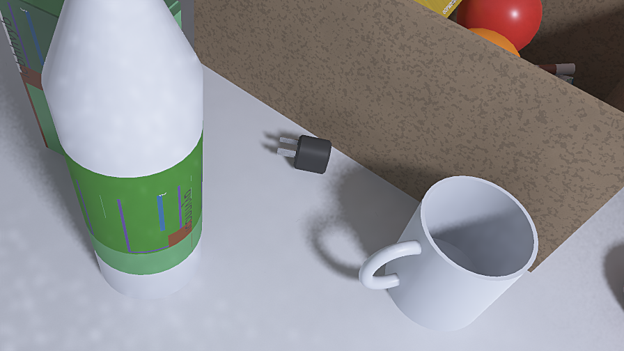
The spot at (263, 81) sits 506 mm from the camera.
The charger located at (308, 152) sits 459 mm from the camera.
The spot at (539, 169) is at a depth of 389 mm.
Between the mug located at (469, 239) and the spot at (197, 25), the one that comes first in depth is the mug located at (469, 239).
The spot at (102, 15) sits 217 mm from the camera.
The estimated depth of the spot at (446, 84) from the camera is 390 mm.
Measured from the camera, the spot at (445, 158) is 434 mm away.
